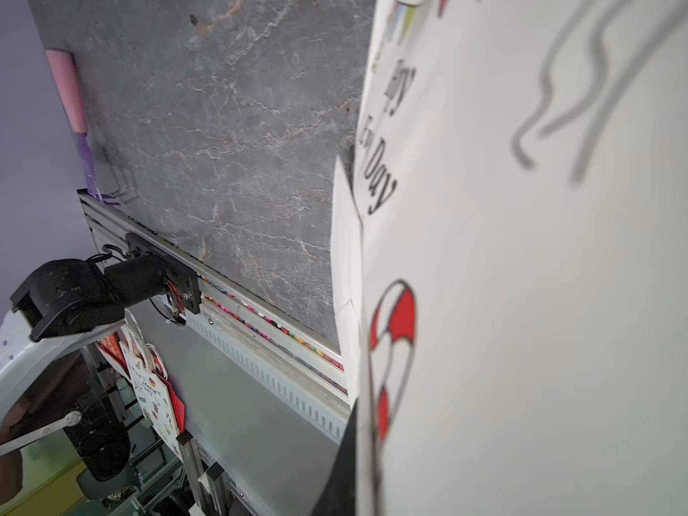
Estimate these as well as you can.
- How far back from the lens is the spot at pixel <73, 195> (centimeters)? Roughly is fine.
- 63 cm
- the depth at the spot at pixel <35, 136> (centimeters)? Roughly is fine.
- 55 cm
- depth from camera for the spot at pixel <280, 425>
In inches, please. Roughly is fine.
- 17 in
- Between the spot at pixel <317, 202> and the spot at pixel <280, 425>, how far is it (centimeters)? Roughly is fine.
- 33 cm
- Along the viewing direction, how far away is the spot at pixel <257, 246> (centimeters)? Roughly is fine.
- 32 cm
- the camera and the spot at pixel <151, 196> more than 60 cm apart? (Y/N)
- N
